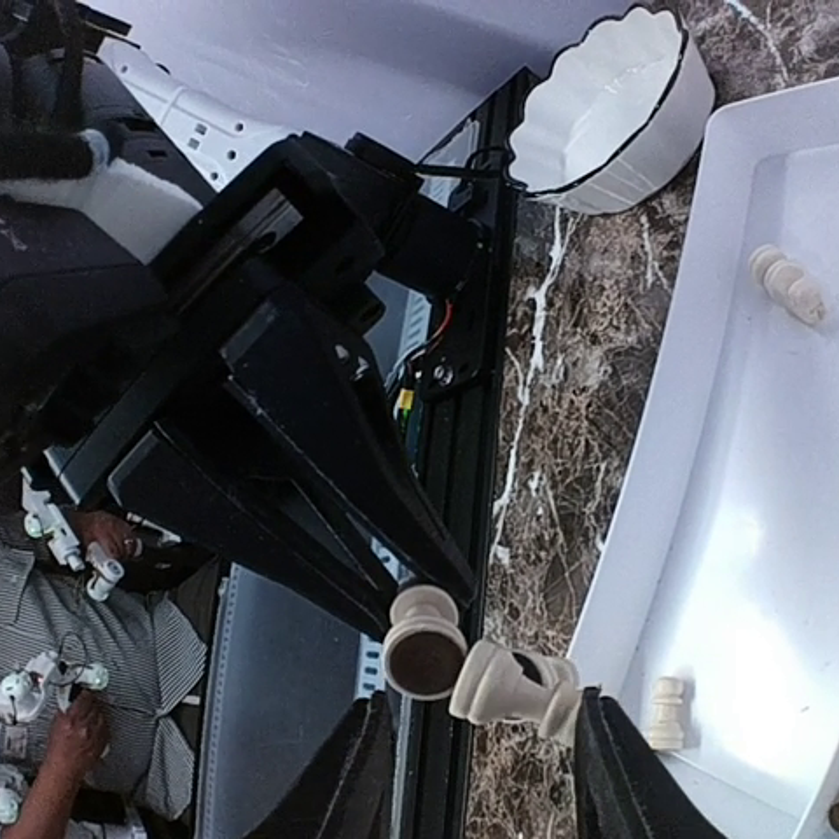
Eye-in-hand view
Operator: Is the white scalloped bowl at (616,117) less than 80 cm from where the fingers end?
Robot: yep
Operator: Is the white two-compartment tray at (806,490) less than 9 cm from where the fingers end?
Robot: nope
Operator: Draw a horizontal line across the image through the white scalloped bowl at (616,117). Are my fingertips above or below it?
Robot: below
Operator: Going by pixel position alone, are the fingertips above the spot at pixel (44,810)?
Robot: yep
